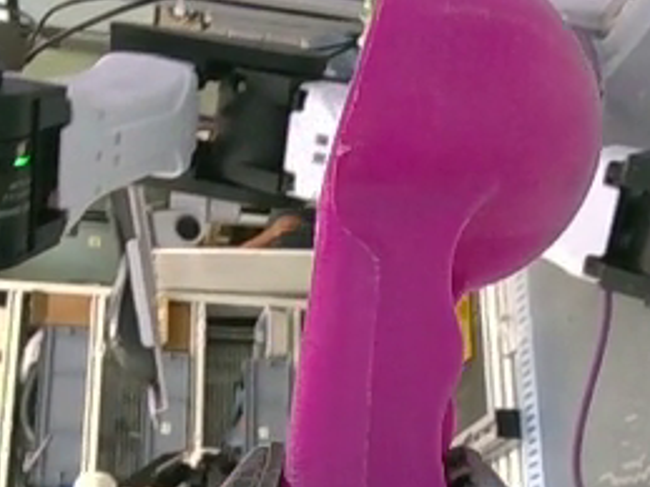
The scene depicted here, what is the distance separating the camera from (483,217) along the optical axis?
0.157 m

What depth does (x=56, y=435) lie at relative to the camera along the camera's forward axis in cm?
360.5

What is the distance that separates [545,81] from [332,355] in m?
0.060

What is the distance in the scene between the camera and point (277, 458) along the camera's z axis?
0.449ft

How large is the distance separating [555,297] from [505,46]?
74.2cm

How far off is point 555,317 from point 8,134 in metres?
0.613

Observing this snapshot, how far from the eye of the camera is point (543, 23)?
16.3cm

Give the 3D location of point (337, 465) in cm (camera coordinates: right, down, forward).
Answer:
(0.2, 2.8, 12.1)

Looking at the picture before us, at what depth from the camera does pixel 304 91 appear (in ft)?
1.824

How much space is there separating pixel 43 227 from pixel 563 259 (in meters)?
0.249

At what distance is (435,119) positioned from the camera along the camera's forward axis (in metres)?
0.154

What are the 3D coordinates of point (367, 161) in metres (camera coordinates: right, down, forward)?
(0.007, -0.012, 0.151)

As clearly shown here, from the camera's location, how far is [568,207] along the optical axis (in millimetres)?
167

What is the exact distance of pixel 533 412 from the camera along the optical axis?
2.945ft

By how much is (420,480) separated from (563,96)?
7.2 centimetres

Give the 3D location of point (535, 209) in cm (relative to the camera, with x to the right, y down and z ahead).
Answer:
(3.5, -0.5, 16.2)

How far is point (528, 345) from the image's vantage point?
0.927 m

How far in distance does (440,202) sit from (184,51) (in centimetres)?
44.0

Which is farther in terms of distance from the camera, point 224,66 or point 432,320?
point 224,66
